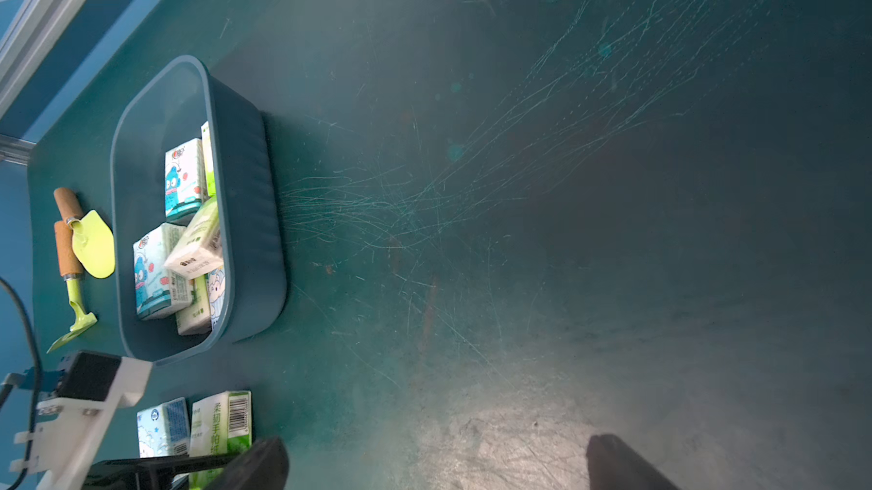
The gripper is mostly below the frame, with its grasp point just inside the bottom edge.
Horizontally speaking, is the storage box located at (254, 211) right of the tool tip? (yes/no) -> No.
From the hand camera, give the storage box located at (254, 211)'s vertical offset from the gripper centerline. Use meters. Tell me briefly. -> Approximately 0.009 metres up.
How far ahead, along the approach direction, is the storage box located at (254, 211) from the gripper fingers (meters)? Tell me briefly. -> 0.216 metres.
